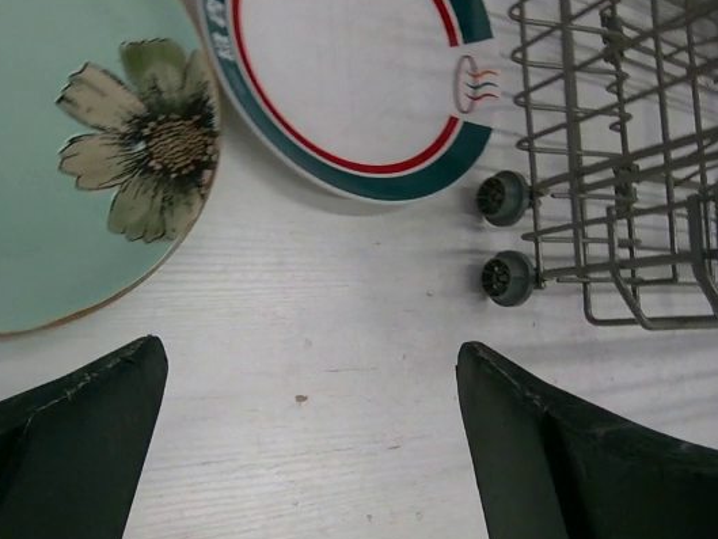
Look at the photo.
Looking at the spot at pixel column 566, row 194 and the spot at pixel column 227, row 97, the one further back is the spot at pixel column 566, row 194.
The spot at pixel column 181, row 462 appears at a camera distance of two hundred forty-five millimetres.
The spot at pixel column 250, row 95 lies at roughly two hundred seventy-two millimetres from the camera.
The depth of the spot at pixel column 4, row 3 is two hundred twenty-three millimetres.
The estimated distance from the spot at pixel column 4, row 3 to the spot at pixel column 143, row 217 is one hundred seven millimetres.
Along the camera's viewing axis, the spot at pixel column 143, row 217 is two hundred thirty-eight millimetres out.
